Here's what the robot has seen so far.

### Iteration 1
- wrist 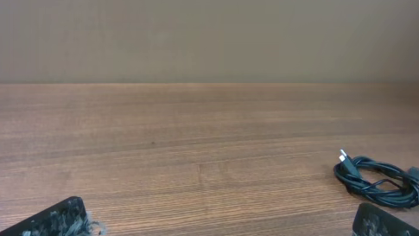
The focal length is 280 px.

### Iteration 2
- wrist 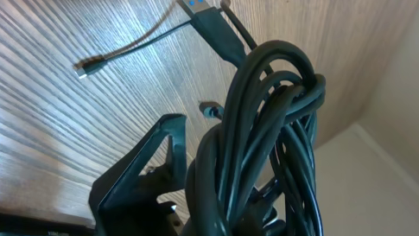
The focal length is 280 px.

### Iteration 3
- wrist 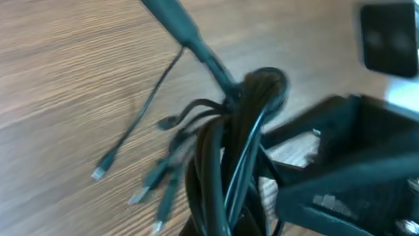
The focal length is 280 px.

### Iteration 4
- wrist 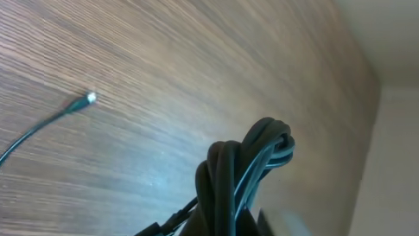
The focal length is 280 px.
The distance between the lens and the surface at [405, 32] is 61 cm.
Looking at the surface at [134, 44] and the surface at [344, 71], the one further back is the surface at [344, 71].
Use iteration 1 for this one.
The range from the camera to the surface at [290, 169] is 39 cm.
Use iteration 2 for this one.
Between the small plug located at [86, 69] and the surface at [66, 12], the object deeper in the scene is the small plug located at [86, 69].
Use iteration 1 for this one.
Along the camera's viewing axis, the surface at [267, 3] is 59 cm out.
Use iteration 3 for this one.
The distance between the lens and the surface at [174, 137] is 31 cm.
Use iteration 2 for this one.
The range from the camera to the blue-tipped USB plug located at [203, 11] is 27 cm.
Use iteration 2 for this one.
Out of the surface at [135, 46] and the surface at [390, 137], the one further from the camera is the surface at [390, 137].
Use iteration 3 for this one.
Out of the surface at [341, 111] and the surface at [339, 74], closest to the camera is the surface at [341, 111].
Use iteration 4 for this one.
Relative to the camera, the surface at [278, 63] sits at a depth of 47 cm.
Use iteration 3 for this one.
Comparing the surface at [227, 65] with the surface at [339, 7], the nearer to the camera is the surface at [227, 65].
